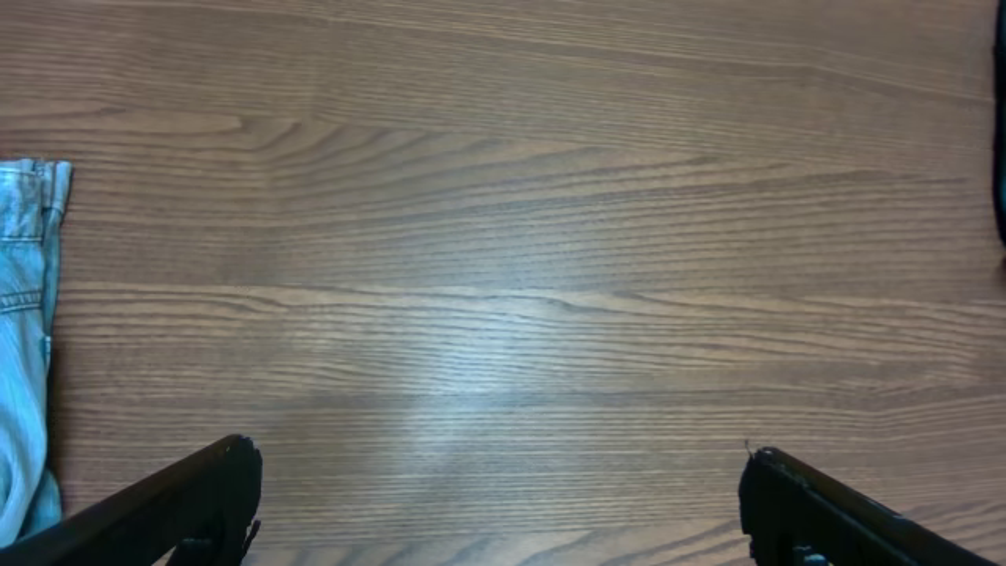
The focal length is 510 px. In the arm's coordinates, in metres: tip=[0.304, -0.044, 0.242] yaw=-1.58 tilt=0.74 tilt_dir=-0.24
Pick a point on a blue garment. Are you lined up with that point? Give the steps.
Blue garment: pixel (33, 180)
Where the gripper would land if it went straight down: (424, 430)
Offset right in the image ≈ -0.229 m
Offset up in the image ≈ 0.137 m
Image right, in the arm's axes = (cos(yaw), sin(yaw)) = (cos(-1.58), sin(-1.58)) = (-0.009, -1.000)
Image up, in the arm's axes = (-sin(yaw), cos(yaw)) = (1.000, -0.009)
Move = offset right · image right + offset up · image up = -0.229 · (-0.009, -1.000) + 0.137 · (1.000, -0.009) = (0.139, 0.228) m
Target = tip + move = (0.304, -0.044) + (0.139, 0.228) = (0.443, 0.184) m
Distance to move = √(0.139² + 0.228²) = 0.267 m
Lined up (within 0.02 m)? 0.267 ≥ 0.02, so no
